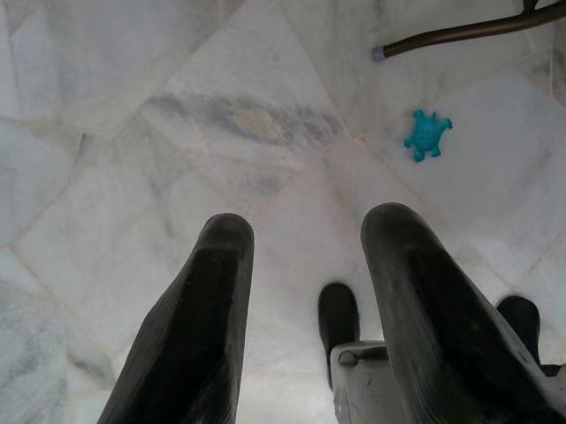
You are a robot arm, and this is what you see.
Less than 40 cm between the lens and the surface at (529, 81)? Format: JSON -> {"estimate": false}
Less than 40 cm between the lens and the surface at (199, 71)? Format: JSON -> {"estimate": false}
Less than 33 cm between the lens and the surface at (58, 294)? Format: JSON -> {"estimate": false}
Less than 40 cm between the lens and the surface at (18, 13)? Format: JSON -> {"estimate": false}
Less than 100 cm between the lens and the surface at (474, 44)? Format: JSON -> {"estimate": true}
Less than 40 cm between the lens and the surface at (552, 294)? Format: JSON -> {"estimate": false}
